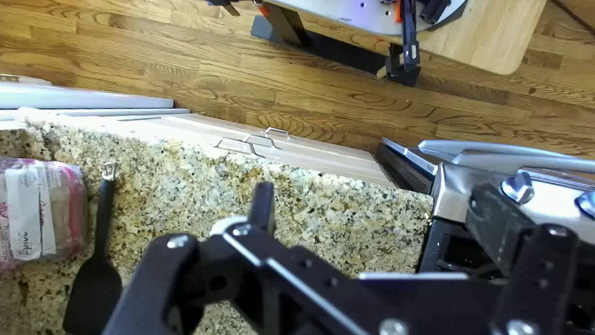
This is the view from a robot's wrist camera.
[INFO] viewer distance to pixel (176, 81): 1555mm
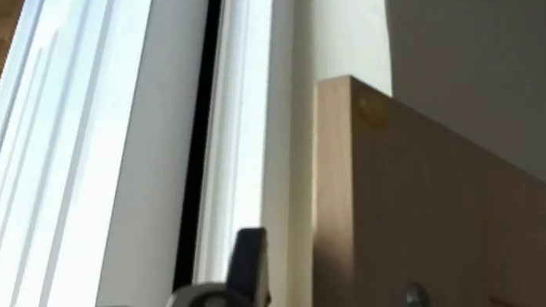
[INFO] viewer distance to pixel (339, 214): 144mm
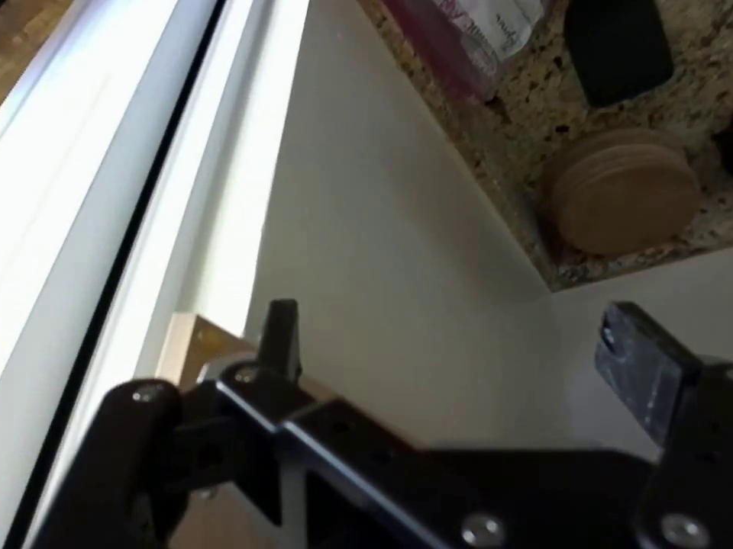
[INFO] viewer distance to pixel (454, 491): 76mm
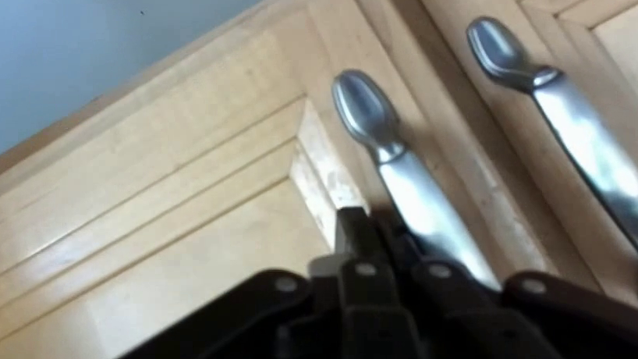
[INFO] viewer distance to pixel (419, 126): 172mm
